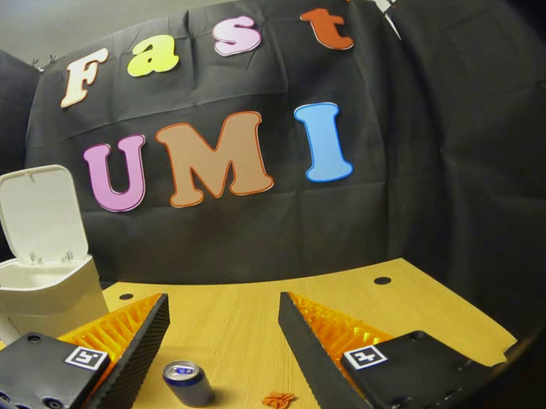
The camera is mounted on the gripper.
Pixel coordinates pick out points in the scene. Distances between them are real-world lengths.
Straight-line distance, point <411, 294> to point <199, 265>: 704 millimetres.
Going straight from point <337, 114> to point <333, 159> covers 182 millimetres.
Measured in 3D, the distance from point <29, 153> to point <149, 256> is 818 millimetres.
